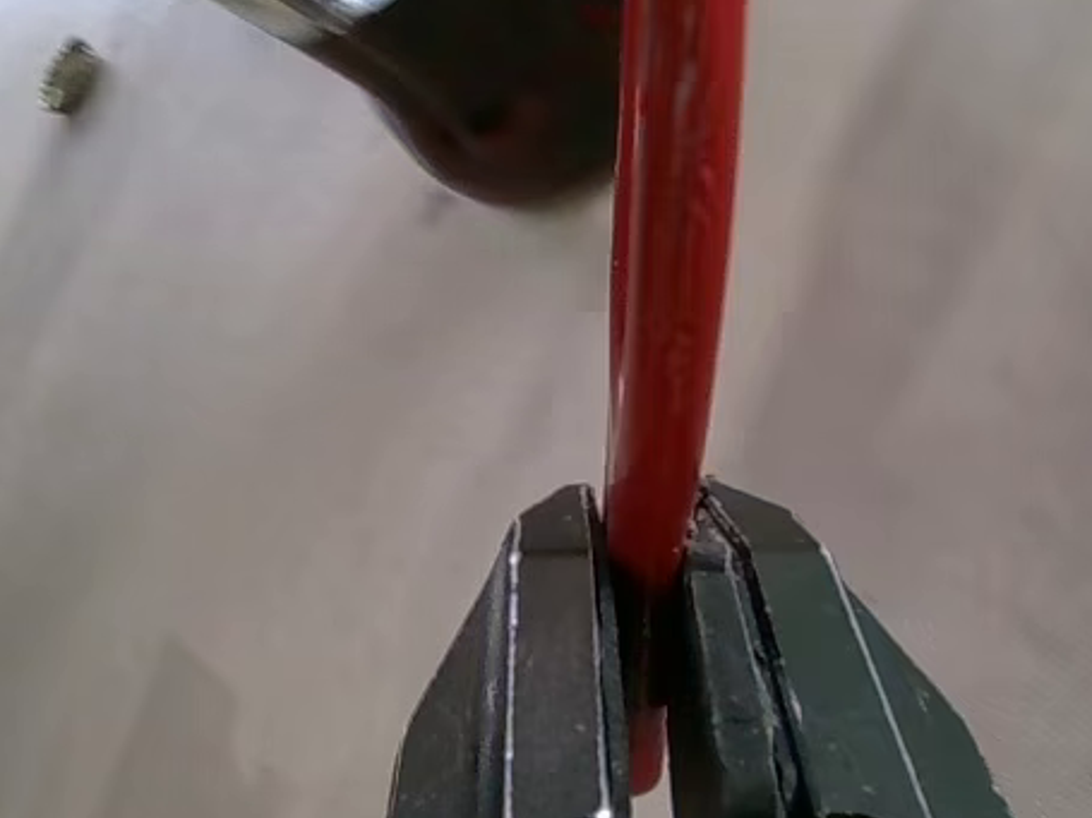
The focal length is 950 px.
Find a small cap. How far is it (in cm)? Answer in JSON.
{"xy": [73, 75], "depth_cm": 33.4}
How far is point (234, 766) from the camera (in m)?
0.182
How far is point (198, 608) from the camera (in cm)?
20.5
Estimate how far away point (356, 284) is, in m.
0.201
